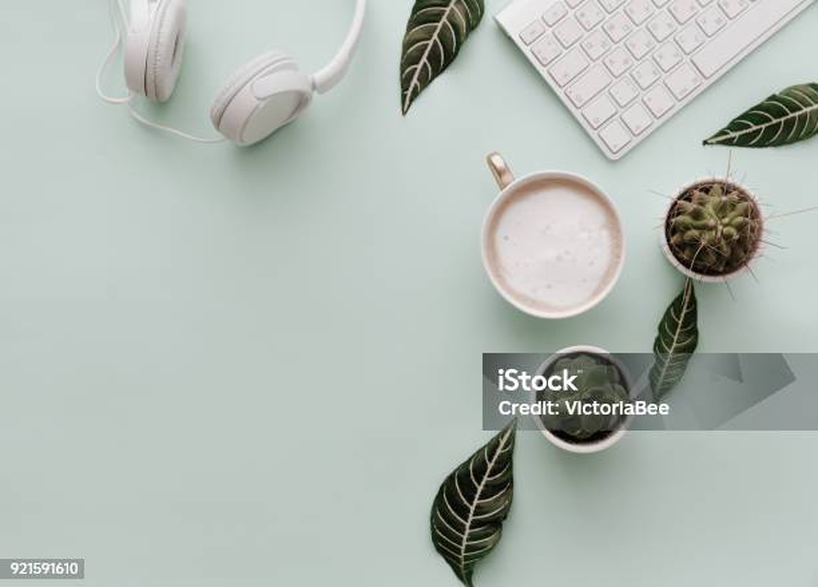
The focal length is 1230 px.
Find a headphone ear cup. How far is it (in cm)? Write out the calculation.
Position in the image: (261, 99)
Opposite edges: (218, 130), (300, 71)
Size in the image = √((300 - 218)² + (130 - 71)²) = 101 px
Actual size ≈ 6.3 cm
Depth = focal length · actual size / size in the image = 1230 · 6.3 / 101 = 76.7 cm
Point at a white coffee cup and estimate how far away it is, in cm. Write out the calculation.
Position in the image: (543, 260)
Opposite edges: (496, 153), (590, 309)
Size in the image = √((590 - 496)² + (309 - 153)²) = 182 px
Actual size ≈ 11.7 cm
Depth = focal length · actual size / size in the image = 1230 · 11.7 / 182 = 79.1 cm
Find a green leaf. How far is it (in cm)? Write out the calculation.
Position in the image: (675, 341)
Opposite edges: (659, 399), (691, 280)
Size in the image = √((691 - 659)² + (399 - 280)²) = 123 px
Actual size ≈ 8.2 cm
Depth = focal length · actual size / size in the image = 1230 · 8.2 / 123 = 82.0 cm
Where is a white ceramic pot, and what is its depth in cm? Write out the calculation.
Position in the image: (607, 439)
Opposite edges: (586, 453), (588, 346)
Size in the image = √((588 - 586)² + (453 - 346)²) = 107 px
Actual size ≈ 6.8 cm
Depth = focal length · actual size / size in the image = 1230 · 6.8 / 107 = 78.2 cm
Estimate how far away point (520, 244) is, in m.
0.79
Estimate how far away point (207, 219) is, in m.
0.83
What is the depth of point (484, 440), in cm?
82.0
